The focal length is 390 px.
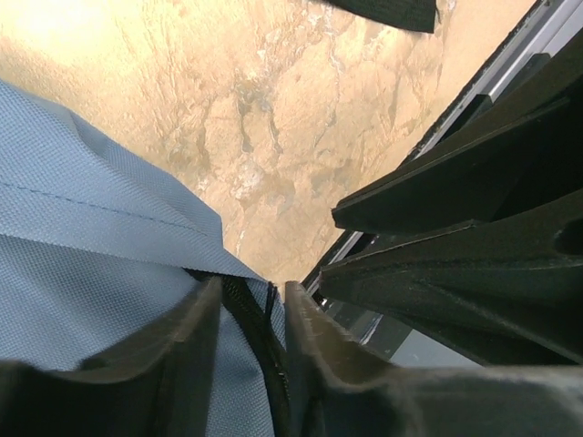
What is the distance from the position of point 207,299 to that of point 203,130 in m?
0.117

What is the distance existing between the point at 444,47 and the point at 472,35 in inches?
1.30

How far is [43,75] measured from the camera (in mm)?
160

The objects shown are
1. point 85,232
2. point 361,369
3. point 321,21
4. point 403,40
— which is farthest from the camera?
point 403,40

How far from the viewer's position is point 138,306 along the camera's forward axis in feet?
0.482

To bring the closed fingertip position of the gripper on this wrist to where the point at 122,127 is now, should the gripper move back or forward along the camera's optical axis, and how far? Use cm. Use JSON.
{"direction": "forward", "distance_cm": 3.6}

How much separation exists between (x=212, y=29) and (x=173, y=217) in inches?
4.30

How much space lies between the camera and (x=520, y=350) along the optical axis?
0.378 feet

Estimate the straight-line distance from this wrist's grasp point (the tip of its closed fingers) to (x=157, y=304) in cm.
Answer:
3.8

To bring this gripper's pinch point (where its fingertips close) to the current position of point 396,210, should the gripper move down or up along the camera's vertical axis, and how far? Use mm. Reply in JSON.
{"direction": "up", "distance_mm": 28}

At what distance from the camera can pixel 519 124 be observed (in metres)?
0.116

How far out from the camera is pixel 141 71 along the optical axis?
7.15 inches

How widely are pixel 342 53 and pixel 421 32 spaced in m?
0.071

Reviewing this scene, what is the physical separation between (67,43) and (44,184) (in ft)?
0.253

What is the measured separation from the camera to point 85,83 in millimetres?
170

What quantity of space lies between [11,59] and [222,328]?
0.138m

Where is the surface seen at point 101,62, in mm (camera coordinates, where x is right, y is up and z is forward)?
(-85, 70, 171)

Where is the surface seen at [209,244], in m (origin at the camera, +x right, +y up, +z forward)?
(-0.031, -0.010, 0.144)

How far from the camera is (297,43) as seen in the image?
224 millimetres

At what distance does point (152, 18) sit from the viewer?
177 mm

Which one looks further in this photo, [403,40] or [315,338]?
[403,40]

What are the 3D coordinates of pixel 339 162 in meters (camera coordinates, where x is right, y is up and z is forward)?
(0.032, 0.038, 0.267)

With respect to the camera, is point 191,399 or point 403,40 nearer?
point 191,399

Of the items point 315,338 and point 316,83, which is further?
point 316,83

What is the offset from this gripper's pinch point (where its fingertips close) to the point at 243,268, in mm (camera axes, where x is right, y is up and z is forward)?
(-3, 6, 1)

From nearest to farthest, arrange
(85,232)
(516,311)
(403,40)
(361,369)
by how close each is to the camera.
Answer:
1. (361,369)
2. (516,311)
3. (85,232)
4. (403,40)

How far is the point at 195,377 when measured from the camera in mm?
90
